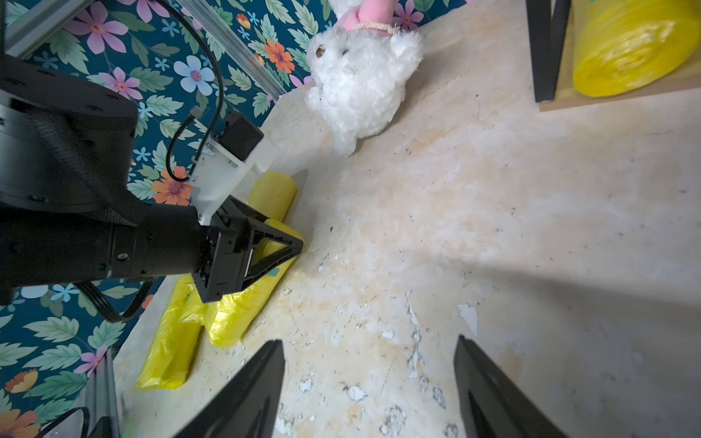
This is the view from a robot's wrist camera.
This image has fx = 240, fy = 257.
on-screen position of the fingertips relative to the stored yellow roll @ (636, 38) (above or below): Below
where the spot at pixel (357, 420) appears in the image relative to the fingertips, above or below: Below
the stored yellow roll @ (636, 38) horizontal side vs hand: Right
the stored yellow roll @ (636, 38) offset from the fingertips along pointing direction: 10.6 cm
